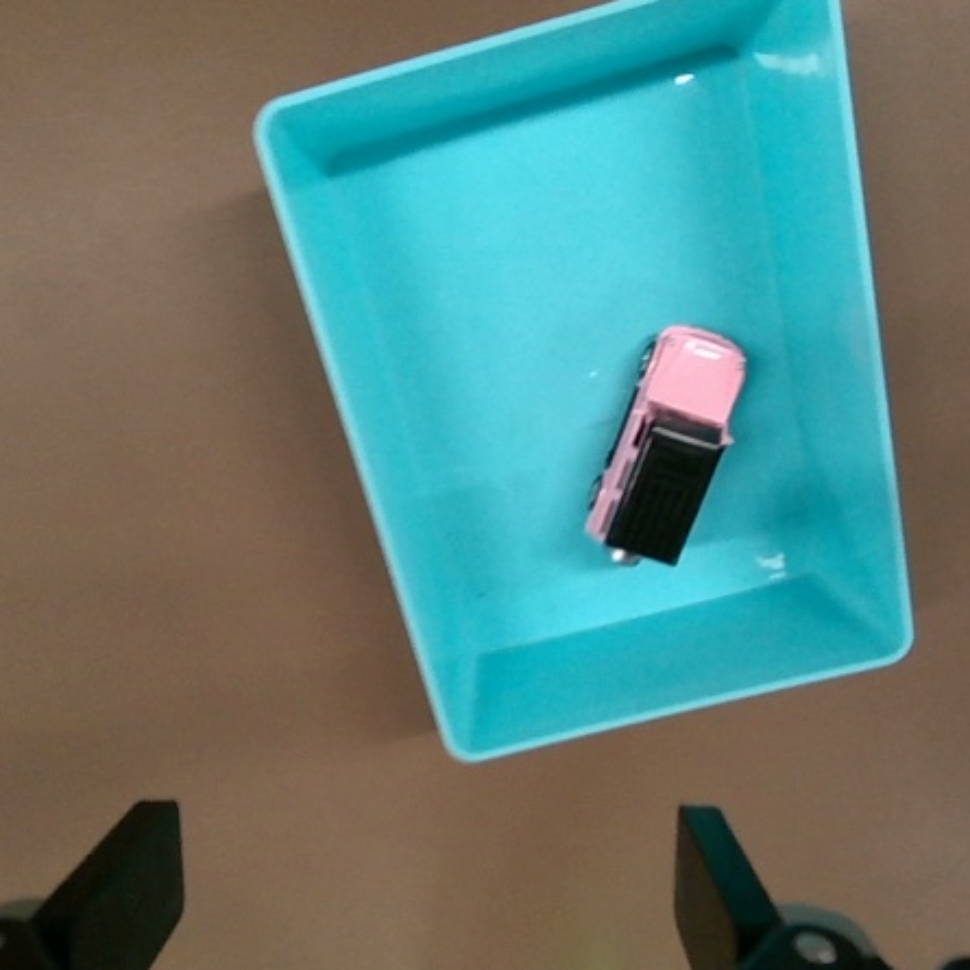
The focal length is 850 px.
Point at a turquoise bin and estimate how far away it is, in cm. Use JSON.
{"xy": [515, 203], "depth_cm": 43.9}
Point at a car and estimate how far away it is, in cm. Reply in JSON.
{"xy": [674, 432], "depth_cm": 42.1}
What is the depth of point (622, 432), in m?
0.453
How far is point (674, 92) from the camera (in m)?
0.416
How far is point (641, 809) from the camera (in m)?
0.547
